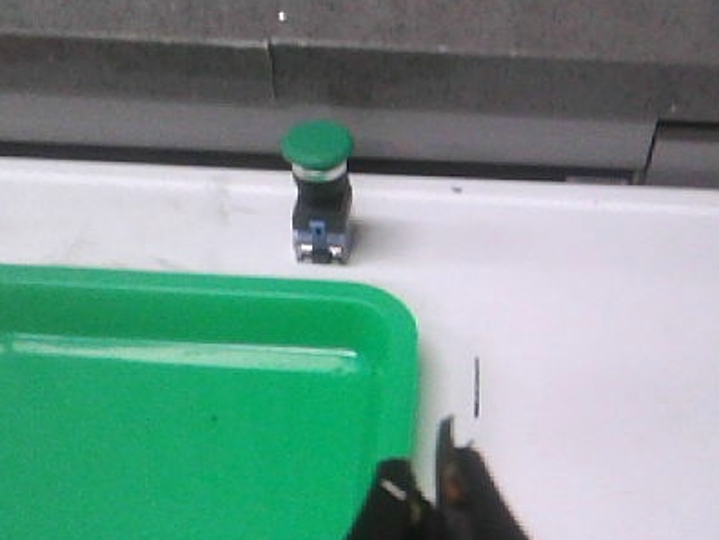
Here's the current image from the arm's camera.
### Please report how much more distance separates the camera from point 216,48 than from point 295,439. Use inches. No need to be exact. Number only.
3

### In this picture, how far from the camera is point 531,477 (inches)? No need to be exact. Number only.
16

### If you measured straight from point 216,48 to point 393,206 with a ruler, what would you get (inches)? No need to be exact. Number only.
5

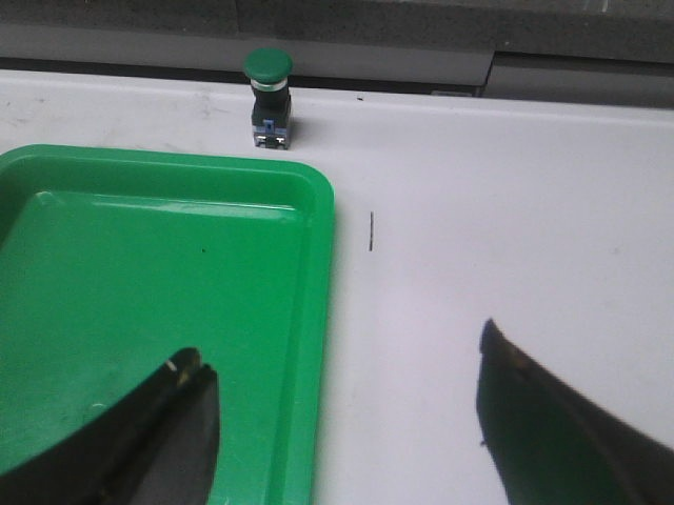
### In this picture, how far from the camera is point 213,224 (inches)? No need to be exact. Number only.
16

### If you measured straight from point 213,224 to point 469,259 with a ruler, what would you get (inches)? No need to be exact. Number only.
8

